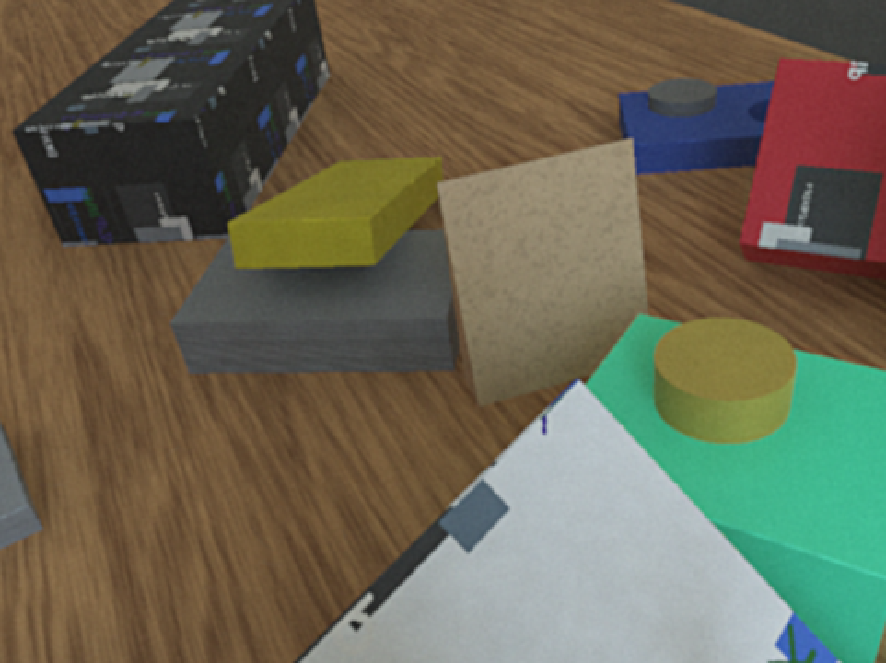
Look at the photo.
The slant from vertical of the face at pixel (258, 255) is 16 deg.
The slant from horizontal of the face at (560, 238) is 78 deg.
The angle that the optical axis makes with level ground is 35 deg.
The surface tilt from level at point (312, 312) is 2 deg.
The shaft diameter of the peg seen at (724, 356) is 3.8 cm.
